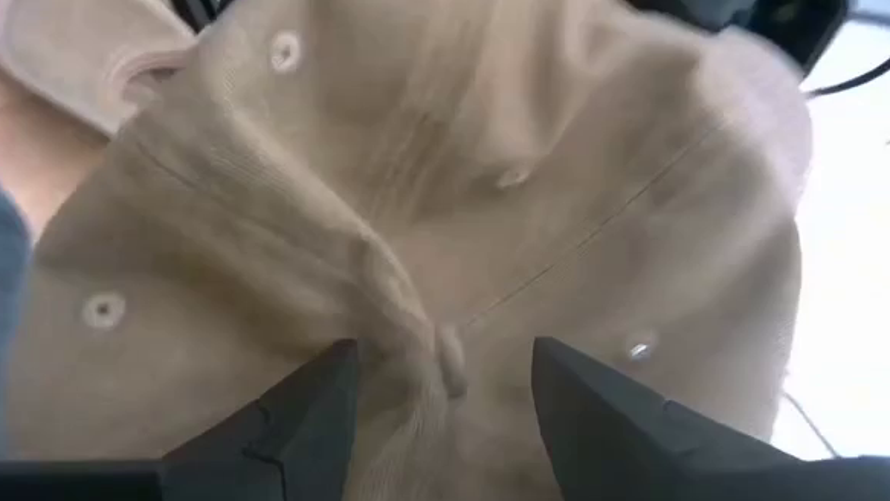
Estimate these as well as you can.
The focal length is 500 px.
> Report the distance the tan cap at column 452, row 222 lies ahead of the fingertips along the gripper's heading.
4.2 cm
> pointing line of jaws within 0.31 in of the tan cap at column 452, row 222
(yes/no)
No
